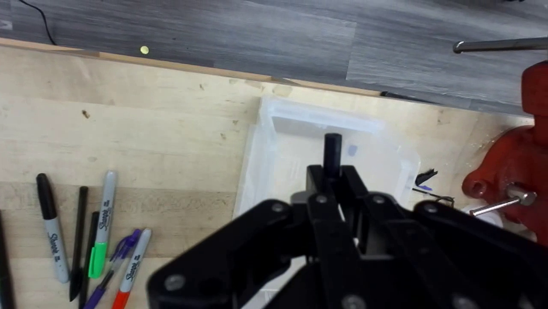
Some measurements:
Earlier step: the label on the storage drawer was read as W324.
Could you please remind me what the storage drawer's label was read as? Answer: The storage drawer's label was read as W324.
What's the distance from my viewpoint to the surface at <215, 116>, in millimetres? Answer: 356 mm
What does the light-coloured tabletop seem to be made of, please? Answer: Wood
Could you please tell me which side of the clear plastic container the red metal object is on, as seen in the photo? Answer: The red metal object is to the right of the clear plastic container.
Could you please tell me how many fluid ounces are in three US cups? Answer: There are 24 US fluid ounces in three US cups.
Is the surface at <356, 271> nearer to the point the photo was taken from than the bin located at <296, 148>? Yes or no? Answer: yes
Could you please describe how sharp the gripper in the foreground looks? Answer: Slightly soft and dark
